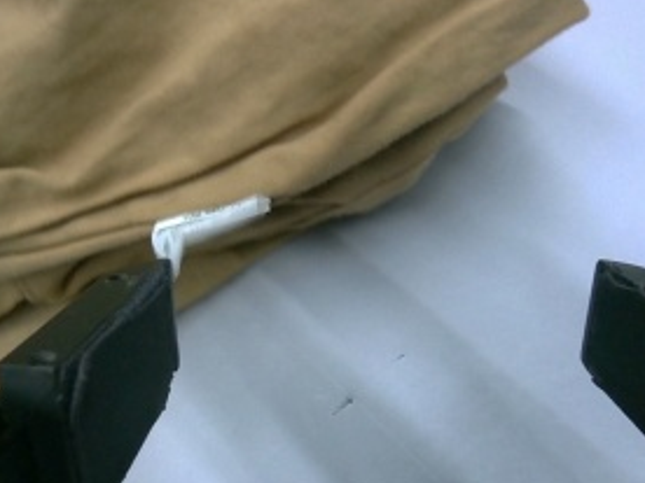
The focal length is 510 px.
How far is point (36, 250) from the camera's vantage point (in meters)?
0.11

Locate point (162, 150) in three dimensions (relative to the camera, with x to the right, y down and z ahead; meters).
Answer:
(-0.032, -0.018, 0.104)

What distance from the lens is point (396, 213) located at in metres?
0.15

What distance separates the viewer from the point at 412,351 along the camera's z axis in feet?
0.43

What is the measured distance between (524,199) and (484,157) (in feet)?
0.06

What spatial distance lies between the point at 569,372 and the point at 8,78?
5.47 inches

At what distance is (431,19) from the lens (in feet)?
0.32

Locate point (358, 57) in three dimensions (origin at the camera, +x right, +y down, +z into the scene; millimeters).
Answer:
(7, -36, 99)

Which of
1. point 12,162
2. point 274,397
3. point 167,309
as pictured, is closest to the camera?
point 167,309

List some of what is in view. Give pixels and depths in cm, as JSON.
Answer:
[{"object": "small white label", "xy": [209, 222], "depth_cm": 10.1}]

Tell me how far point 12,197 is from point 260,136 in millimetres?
52

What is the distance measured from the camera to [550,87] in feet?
0.53

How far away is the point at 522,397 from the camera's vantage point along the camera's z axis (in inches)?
4.79

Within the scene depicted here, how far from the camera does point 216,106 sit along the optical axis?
0.10 m

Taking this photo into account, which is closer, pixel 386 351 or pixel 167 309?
pixel 167 309

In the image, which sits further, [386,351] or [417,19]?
[386,351]

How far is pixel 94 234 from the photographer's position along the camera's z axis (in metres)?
0.11
